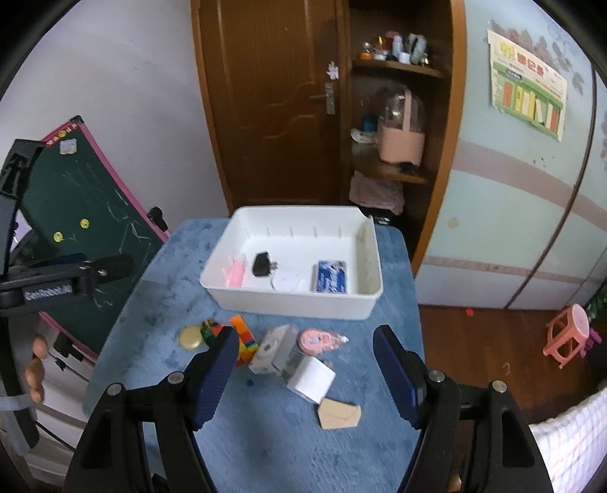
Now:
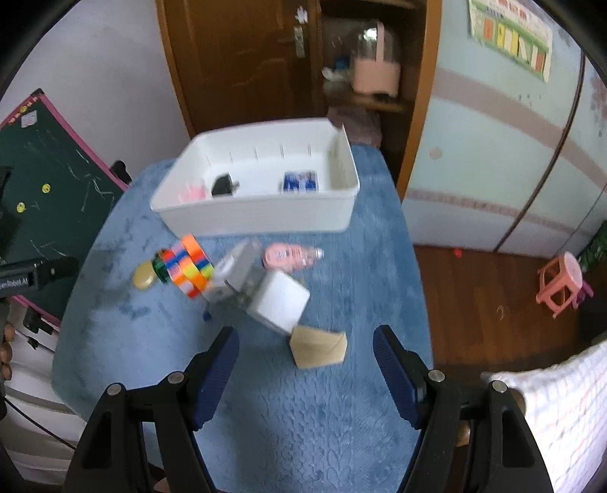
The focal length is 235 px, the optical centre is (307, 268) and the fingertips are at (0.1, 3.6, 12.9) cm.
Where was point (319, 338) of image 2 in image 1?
[340, 408]
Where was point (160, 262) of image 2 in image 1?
[209, 332]
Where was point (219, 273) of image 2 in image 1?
[265, 354]
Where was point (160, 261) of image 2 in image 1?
[209, 331]
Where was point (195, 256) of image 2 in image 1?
[243, 336]
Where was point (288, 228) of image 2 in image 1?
[320, 315]
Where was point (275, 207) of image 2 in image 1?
[310, 301]
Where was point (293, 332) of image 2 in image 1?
[321, 402]
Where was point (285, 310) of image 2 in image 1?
[316, 387]
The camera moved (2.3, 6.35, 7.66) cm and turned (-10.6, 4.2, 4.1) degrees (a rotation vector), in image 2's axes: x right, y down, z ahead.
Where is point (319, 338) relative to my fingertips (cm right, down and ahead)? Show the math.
Same point in image 1: (340, 408)
Lens distortion: too large to triangulate
Depth ~ 24.0 cm
Right of the camera ~ 1.3 cm
Down from the camera ~ 7.4 cm
From the fingertips = (right, down, depth) - fingertips = (1.3, 7.4, 24.0) - (0.1, 3.6, 12.9) = (1.2, 3.8, 11.1) cm
Is that point where the fingertips would close? no
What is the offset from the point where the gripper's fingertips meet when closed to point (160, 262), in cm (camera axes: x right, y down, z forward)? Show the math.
Same point in image 1: (209, 332)
Lens distortion: too large to triangulate
Depth ~ 28.8 cm
Right of the camera ~ -21.0 cm
Down from the camera ~ -0.8 cm
From the fingertips = (right, down, depth) - fingertips = (-21.0, -0.8, 28.8) - (0.1, 3.6, 12.9) = (-21.1, -4.4, 15.9) cm
Is that point where the fingertips would close? no
